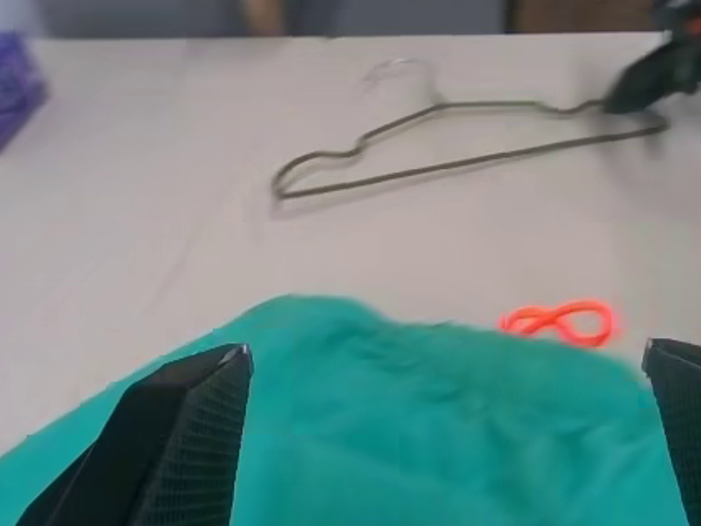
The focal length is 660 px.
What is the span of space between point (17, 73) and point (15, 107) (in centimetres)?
3.2

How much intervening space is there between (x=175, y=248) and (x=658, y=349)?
34.5 centimetres

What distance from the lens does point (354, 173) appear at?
447mm

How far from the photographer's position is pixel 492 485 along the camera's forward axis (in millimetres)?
206

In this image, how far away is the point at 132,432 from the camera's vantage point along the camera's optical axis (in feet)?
0.234

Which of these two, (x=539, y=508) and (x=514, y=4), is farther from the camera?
(x=514, y=4)

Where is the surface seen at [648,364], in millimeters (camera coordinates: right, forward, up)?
(48, 100, -16)

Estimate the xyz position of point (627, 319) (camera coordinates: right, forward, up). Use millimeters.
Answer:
(142, 324, -29)

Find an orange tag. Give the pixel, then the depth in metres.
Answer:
[557, 317], 0.325 metres

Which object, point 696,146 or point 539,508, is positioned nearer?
point 539,508

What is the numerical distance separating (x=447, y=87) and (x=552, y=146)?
12.2 centimetres

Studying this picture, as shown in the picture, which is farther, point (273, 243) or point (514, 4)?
point (514, 4)

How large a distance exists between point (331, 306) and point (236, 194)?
0.182 metres

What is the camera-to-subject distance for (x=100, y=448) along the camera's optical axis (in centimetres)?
6.9

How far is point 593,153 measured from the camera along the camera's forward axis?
433mm

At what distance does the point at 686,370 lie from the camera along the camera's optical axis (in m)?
0.086

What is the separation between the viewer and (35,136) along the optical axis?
0.555m

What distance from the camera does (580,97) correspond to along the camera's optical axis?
1.603 ft
